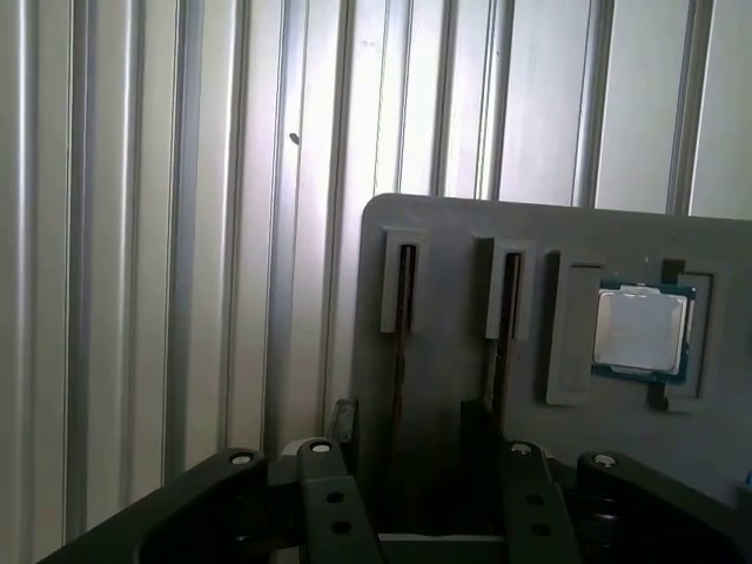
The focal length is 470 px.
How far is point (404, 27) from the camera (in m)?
0.178
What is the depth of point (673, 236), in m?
0.179
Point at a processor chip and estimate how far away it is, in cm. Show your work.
Pixel: (643, 323)
Opposite edges: (595, 327), (689, 336)
Apparent span = √((689 - 595)² + (336 - 327)²) = 94 px
Real span ≈ 3.4 cm
Distance = focal length × real span / apparent span = 470 × 3.4 / 94 = 17.0 cm
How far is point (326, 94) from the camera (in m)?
0.180
